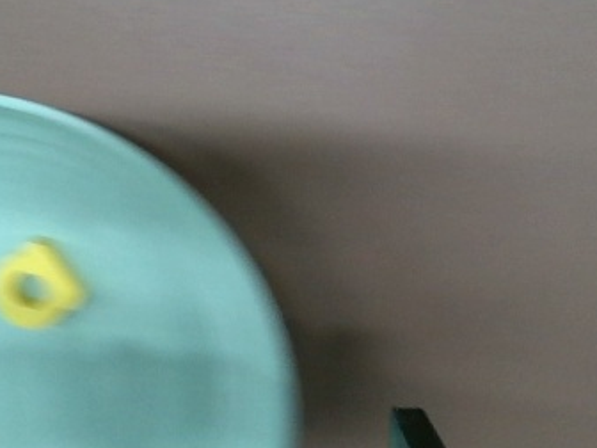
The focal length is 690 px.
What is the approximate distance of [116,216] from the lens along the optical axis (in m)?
0.207

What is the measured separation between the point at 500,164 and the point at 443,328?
0.056 m

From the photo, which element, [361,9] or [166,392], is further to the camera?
[166,392]

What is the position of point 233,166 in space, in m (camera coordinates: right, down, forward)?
(-0.020, -0.018, 0.213)

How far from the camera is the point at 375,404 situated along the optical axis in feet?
0.776

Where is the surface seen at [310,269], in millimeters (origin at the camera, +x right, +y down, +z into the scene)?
(3, 14, 223)

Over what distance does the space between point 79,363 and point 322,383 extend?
3.13 inches

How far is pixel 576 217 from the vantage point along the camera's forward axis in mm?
225

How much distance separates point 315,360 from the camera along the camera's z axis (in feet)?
0.758

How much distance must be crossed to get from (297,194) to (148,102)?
0.178 feet

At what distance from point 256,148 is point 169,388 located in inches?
3.24

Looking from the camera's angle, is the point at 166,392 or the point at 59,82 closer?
the point at 59,82

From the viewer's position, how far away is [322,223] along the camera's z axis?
22.0cm

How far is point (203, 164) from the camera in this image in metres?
0.212

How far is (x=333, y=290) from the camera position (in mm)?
225

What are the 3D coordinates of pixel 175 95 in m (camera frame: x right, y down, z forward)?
(-0.038, -0.039, 0.206)

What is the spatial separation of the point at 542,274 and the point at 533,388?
0.039 m

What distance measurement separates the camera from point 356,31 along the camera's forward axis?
0.205m

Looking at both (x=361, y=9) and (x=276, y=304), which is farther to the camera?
(x=276, y=304)

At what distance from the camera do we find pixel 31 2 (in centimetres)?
19.6

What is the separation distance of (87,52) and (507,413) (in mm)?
179
